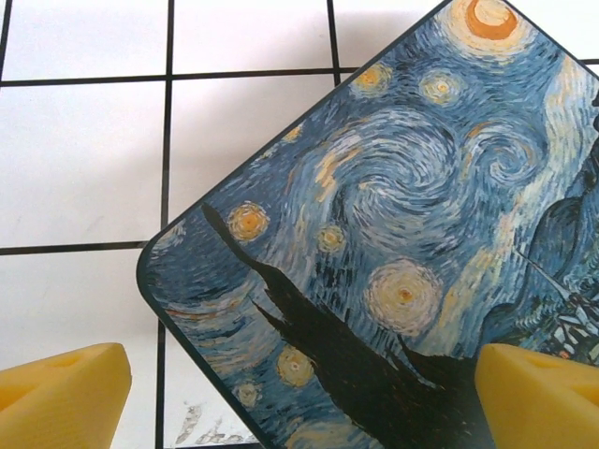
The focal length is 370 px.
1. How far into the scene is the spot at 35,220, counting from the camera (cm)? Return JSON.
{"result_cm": 20}
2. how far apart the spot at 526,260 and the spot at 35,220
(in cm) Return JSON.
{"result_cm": 23}
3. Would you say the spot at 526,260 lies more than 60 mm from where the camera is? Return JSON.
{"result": true}
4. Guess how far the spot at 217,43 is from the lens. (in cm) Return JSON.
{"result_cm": 23}
